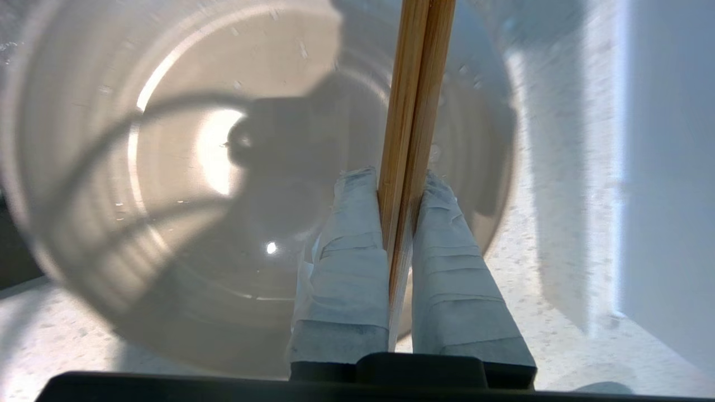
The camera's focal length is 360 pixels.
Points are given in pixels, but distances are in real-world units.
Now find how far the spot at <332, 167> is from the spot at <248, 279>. 7.1 cm
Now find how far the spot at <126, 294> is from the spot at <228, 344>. 5.2 cm
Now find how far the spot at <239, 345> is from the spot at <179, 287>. 4.1 cm
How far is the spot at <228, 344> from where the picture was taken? 17.6 cm
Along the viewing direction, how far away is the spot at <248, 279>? 18.4 cm
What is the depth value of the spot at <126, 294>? 15.8 cm
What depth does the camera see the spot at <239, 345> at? 17.7 cm
